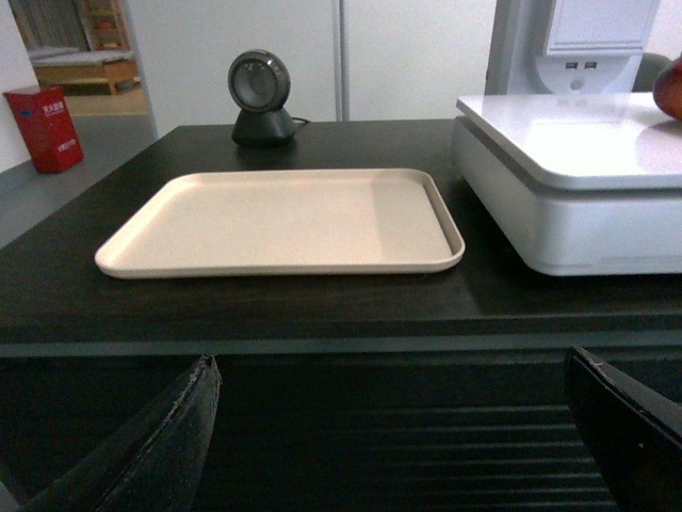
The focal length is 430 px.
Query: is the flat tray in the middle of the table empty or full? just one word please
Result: empty
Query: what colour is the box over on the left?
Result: the box on the left is red.
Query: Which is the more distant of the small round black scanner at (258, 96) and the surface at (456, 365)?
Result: Looks like the small round black scanner at (258, 96).
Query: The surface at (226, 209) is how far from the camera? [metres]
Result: 0.447m or so.
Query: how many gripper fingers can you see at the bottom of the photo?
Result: two gripper fingers
